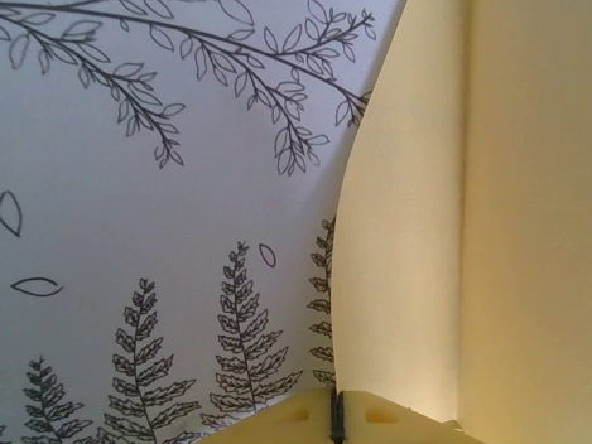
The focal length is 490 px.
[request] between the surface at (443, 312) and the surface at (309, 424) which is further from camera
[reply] surface at (443, 312)
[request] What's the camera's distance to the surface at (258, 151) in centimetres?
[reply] 9.2
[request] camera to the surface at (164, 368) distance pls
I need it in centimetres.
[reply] 9.1
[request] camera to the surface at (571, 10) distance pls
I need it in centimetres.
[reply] 9.1
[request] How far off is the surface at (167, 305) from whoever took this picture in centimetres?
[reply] 8.9
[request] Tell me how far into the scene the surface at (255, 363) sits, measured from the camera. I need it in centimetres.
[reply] 9.8
